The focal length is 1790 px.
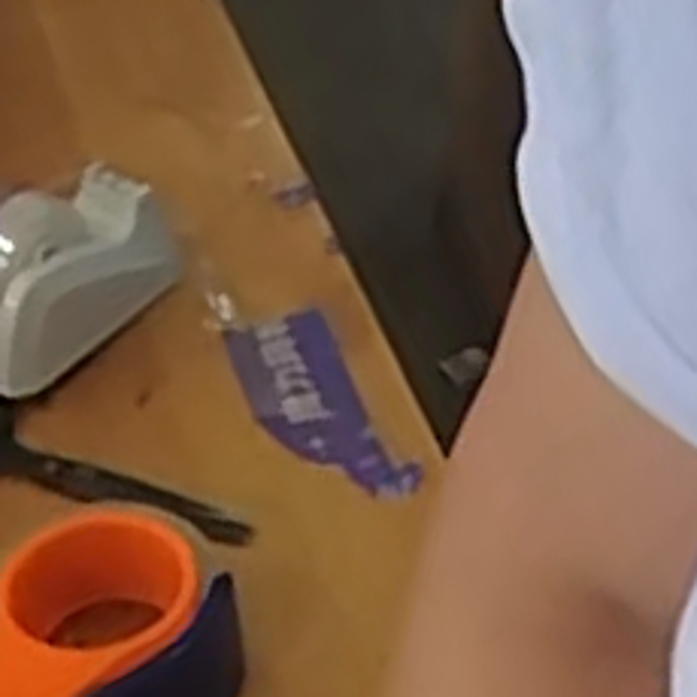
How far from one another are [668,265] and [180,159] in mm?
669

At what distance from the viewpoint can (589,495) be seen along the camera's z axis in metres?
0.42

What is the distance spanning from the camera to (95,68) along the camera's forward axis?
1.01m

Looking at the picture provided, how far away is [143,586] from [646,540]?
35.0 cm

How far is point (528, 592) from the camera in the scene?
420 mm

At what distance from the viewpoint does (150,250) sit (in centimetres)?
86.8

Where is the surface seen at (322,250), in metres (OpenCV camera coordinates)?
(-0.013, -0.050, 0.908)

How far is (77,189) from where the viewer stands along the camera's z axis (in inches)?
34.24

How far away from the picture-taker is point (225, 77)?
100.9 centimetres

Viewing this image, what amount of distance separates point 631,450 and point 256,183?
55.6 centimetres

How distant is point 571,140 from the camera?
330 millimetres

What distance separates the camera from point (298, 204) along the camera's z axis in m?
0.93

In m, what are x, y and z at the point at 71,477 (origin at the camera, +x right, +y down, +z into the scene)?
(-0.123, 0.057, 0.797)

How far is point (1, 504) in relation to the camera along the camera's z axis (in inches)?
30.88

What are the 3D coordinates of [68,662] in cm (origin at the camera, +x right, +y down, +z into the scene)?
(-10.5, 11.7, 66.5)
